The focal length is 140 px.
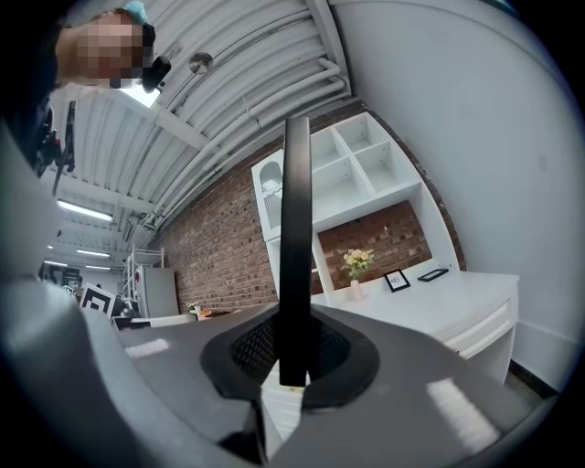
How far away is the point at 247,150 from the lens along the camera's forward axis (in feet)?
4.955

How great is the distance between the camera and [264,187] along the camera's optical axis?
36.97 inches

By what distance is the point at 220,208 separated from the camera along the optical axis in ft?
5.182

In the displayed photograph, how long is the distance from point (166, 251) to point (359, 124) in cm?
341.8

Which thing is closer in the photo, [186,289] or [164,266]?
[186,289]

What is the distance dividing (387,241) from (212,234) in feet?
5.844

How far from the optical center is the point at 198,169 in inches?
64.33

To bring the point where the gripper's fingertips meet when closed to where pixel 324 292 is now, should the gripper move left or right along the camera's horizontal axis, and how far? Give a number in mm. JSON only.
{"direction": "right", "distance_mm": 171}

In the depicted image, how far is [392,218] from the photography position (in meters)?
0.848

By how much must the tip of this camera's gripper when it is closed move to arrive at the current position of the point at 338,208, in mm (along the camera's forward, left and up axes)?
(827, -327, 228)

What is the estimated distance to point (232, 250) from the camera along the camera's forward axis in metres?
1.374

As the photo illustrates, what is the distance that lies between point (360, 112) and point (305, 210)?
67.79 inches

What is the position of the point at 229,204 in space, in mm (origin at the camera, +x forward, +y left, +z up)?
(1520, 737, 347)

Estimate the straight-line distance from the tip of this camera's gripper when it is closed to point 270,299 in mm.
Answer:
1145

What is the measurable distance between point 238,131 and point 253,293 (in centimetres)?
179.8

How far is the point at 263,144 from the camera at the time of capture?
59.13 inches

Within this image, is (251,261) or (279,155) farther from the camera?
(251,261)

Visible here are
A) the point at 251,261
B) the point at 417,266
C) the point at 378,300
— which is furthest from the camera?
the point at 251,261

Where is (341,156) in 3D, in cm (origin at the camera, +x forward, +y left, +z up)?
(93.3, -36.5, 58.1)

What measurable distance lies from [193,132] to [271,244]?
1744 millimetres

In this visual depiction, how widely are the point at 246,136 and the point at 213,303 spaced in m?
1.914

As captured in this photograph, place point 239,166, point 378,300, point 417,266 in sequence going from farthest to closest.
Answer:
point 239,166 → point 417,266 → point 378,300

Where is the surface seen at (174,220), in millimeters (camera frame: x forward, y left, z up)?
(2178, 2282, 253)

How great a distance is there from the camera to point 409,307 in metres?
0.397

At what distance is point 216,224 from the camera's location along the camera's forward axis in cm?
156.1

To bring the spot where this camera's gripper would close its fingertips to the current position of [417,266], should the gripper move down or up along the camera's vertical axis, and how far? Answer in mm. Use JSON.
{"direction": "down", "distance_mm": 145}

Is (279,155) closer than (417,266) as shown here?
No
